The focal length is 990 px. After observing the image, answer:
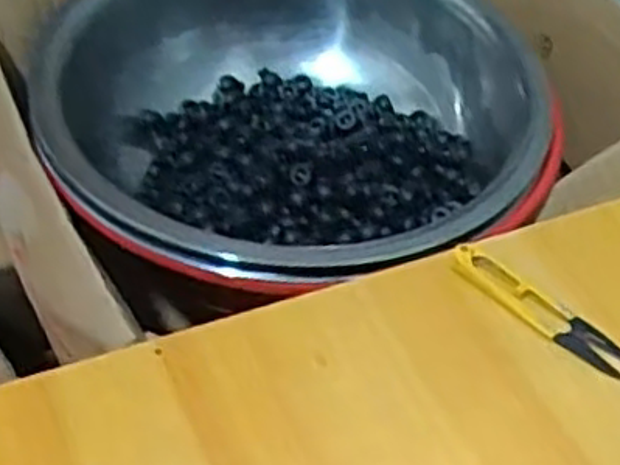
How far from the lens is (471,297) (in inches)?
19.23

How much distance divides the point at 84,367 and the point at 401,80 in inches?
14.62

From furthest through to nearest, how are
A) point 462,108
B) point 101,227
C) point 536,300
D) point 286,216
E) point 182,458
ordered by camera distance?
point 462,108 → point 286,216 → point 101,227 → point 536,300 → point 182,458

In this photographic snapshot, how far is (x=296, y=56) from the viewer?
2.474 feet

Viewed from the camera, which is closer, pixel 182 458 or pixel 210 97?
pixel 182 458

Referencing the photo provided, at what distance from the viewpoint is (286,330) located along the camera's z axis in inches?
18.81

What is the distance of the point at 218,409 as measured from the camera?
44.8 cm

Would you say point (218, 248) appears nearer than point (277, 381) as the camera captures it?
No

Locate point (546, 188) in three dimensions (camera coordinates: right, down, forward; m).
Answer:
(0.146, -0.027, 0.604)

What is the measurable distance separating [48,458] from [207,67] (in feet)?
1.271

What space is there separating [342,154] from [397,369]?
24.1 centimetres

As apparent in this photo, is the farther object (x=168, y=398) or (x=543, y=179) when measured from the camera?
(x=543, y=179)

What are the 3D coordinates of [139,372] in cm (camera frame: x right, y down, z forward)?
(-7.8, 6.4, 45.6)

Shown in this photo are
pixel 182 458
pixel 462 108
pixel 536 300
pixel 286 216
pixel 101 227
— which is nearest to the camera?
pixel 182 458

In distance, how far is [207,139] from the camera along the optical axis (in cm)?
71.1

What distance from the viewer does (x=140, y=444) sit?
430 millimetres

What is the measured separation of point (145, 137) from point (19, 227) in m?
0.162

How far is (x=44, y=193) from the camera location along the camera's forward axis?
58.1cm

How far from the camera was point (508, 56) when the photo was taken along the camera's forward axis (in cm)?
68.0

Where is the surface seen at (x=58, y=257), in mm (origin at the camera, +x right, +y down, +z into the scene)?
(-140, 14, 562)

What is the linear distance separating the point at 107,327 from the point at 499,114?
1.053 feet

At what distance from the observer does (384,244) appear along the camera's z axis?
1.798 feet

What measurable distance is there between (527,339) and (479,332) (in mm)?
26
